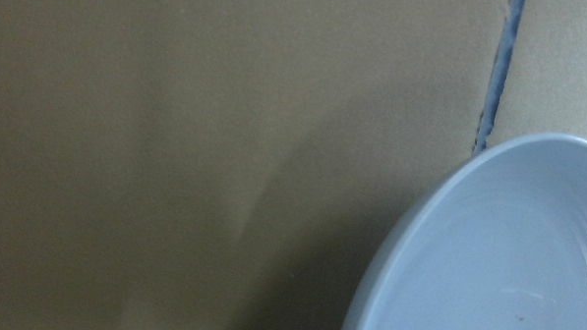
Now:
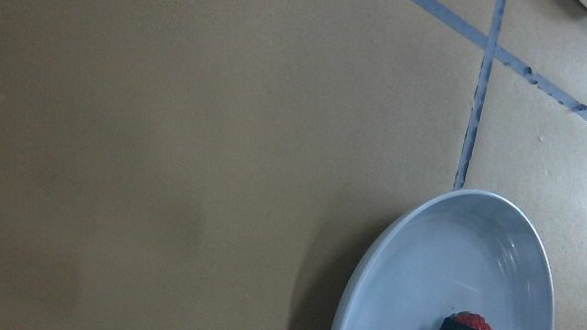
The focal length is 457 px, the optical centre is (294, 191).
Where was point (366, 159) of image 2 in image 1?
[338, 84]
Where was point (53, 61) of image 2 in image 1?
out of view
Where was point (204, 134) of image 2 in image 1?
[34, 20]
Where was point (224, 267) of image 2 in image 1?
[87, 251]
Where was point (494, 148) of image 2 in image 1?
[536, 80]
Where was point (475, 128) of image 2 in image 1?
[509, 47]
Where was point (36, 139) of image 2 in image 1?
out of view
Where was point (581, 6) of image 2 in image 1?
out of view
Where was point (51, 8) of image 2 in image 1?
out of view
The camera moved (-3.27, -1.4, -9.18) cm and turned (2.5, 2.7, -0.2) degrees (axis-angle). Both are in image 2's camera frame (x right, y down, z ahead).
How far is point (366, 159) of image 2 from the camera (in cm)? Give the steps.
Match in image 1: (338, 84)
Lens distortion: small
Corrected for the turn = (338, 84) rotated by (-2.5, -2.7, 0.2) degrees = (316, 105)
Parallax in y = 105 − 159 = -54 px
Pixels from centre = 105 − 191 = -86 px
Depth = (focal length × move down − pixels from centre × move ahead) / parallax = (457 × (-1.4) − (-86) × (-9.18)) / (-54) = (-639.8 − 789.48) / (-54) = -1429.28 / (-54) = 26.5 cm
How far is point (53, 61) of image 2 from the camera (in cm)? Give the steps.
Match in image 1: out of view, so can't triangulate
Depth by eye ≈ 17.8 cm
